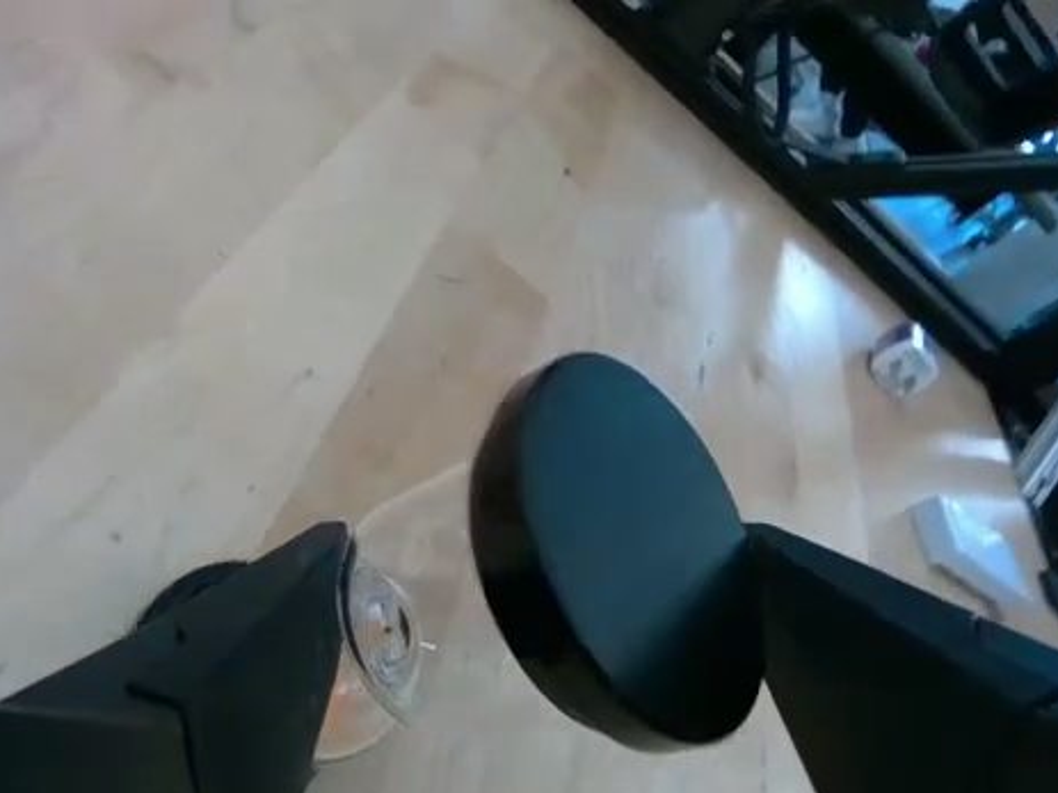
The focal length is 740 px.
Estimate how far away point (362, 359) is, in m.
0.212
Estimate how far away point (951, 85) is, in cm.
19.2
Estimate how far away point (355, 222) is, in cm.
24.0
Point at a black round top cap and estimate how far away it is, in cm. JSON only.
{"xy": [615, 549], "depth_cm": 8.6}
